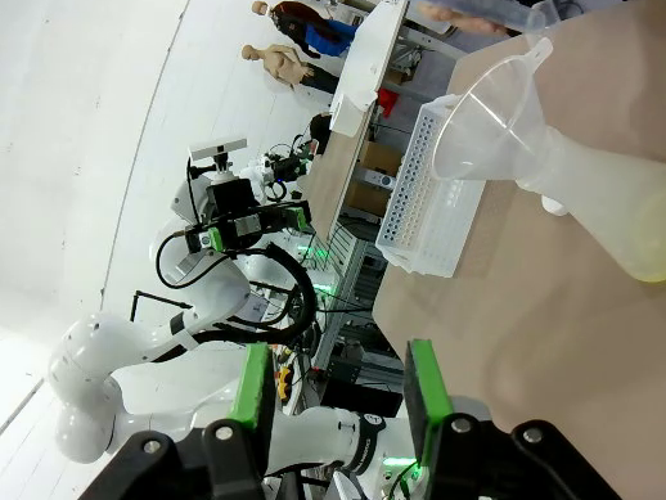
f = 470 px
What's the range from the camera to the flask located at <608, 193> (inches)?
Its depth is about 11.3 inches.
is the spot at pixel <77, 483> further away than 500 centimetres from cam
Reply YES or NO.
NO.
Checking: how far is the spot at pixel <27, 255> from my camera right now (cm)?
It's about 393.4 centimetres away.
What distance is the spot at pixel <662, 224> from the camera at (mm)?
291 millimetres.
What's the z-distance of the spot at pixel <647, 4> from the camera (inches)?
15.7 inches or so.
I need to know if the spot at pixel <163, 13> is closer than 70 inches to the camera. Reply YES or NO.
NO.
